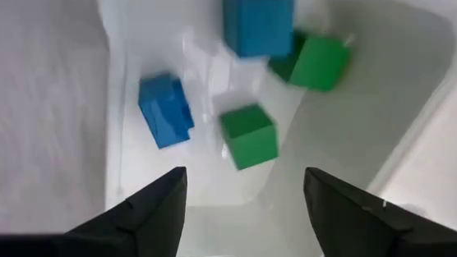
If the small green block at [247, 125] is to end up where the small blue block at [163, 104] is now, must it go right or left in the camera view?
Left.
If the gripper was sweeping leftward in the camera view to line up with the small blue block at [163, 104] and stopped now, which describes its error, overshot or stopped short?
Stopped short.
